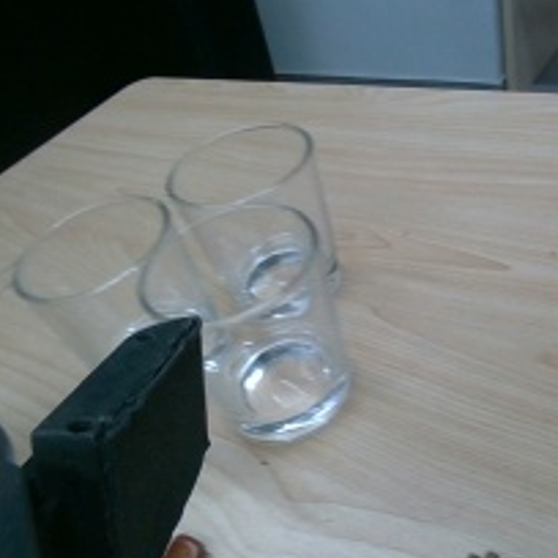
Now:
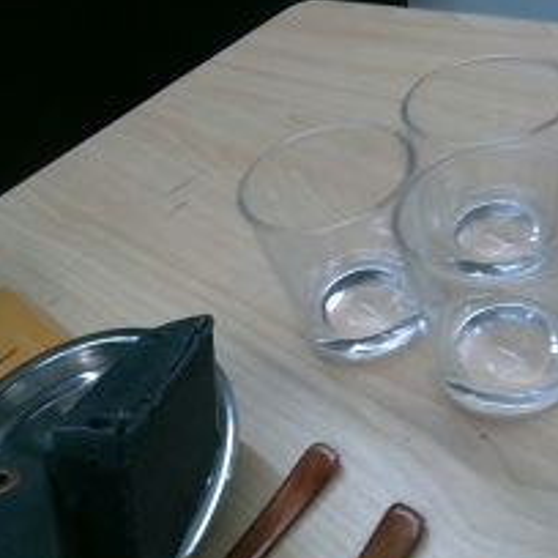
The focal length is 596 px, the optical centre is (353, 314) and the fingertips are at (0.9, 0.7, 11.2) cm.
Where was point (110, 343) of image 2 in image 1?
out of view
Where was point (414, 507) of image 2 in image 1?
[196, 536]
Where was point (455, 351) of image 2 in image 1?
[242, 389]
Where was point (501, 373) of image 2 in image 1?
[285, 403]
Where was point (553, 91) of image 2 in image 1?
[292, 151]
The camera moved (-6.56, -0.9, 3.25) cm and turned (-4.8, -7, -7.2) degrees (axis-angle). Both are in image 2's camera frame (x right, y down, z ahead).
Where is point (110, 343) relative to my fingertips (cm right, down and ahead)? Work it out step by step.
Same point in image 1: out of view, so can't triangulate
Depth by eye ≈ 25.9 cm
Right of the camera = (x − centre x) × depth ÷ focal length = (110 − 353) × 25.9 ÷ 596 = -10.6 cm
Down from the camera = (y − centre y) × depth ÷ focal length = (343 − 314) × 25.9 ÷ 596 = 1.3 cm
Offset = (right, down, depth) − fingertips = (-10.6, 1.3, 25.9) − (0.9, 0.7, 11.2) = (-11.5, 0.6, 14.7) cm
Between the fingers? no
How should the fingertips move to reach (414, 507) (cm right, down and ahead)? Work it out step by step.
Same point in image 1: (196, 536)
Lens distortion: small
Without the rotation = (196, 536) rotated by (4.8, 7, 7.2) degrees = (253, 460)
Shift in x = 253 − 414 = -161 px
Pixels from centre = 253 − 353 = -100 px
Depth = (focal length × move right − pixels from centre × move ahead) ÷ shift = (596 × (-6.56) − (-100) × 3.25) ÷ (-161) = (-3909.76 − (-325)) ÷ (-161) = -3584.76 ÷ (-161) = 22.3 cm
Right of the camera = (x − centre x) × depth ÷ focal length = (414 − 353) × 22.3 ÷ 596 = 2.3 cm
Down from the camera = (y − centre y) × depth ÷ focal length = (507 − 314) × 22.3 ÷ 596 = 7.2 cm
Offset = (right, down, depth) − fingertips = (2.3, 7.2, 22.3) − (0.9, 0.7, 11.2) = (1.4, 6.5, 11.1) cm
Between the fingers? no
